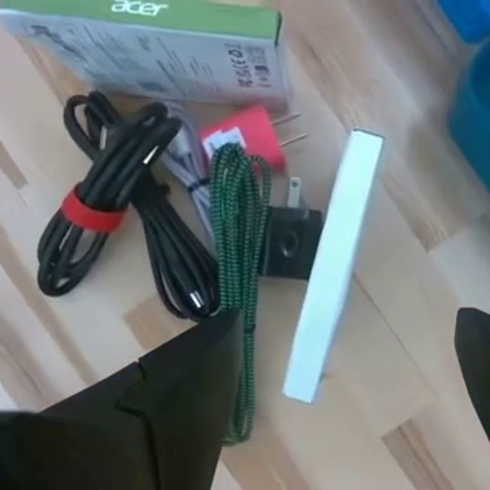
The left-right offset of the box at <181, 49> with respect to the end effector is 0.067 m left.
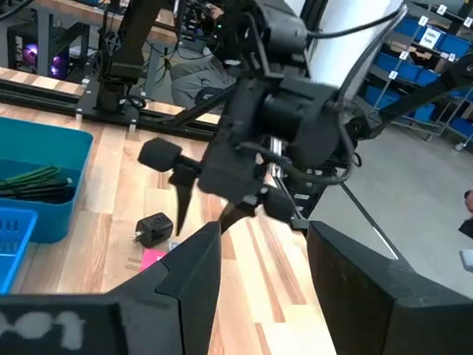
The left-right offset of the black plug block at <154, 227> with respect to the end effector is 0.123 m left.
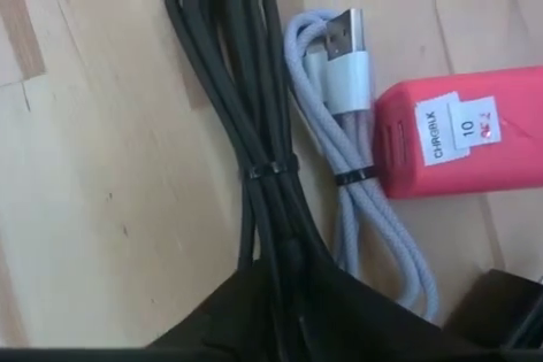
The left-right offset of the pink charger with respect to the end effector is 0.043 m right.
